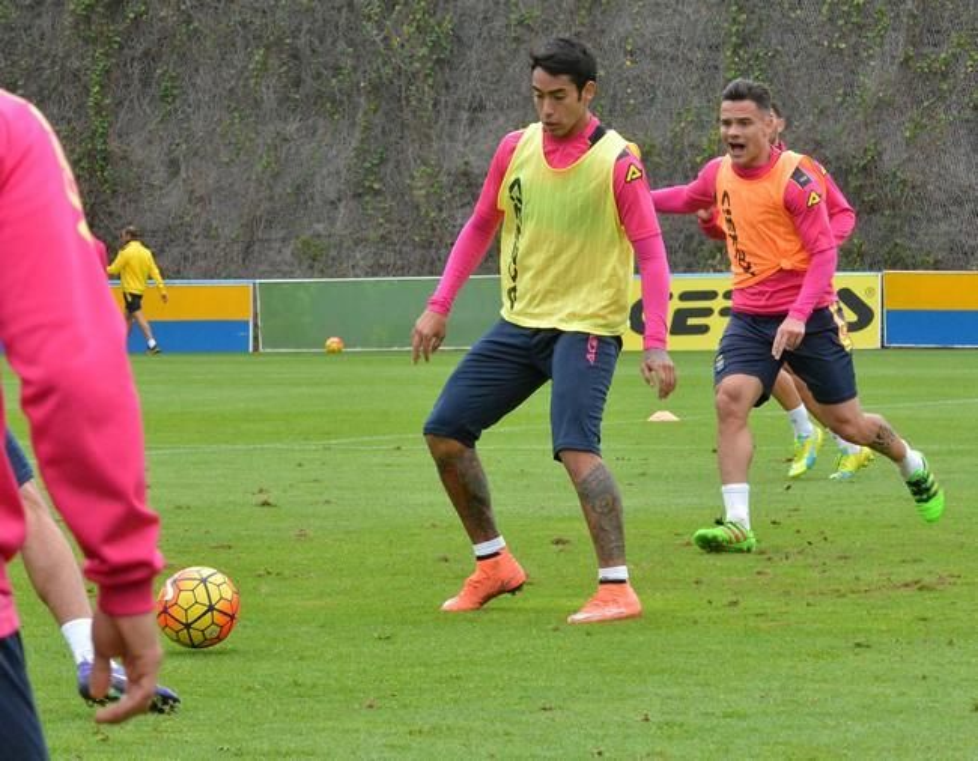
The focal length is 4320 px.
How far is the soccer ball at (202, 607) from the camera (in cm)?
1471.9
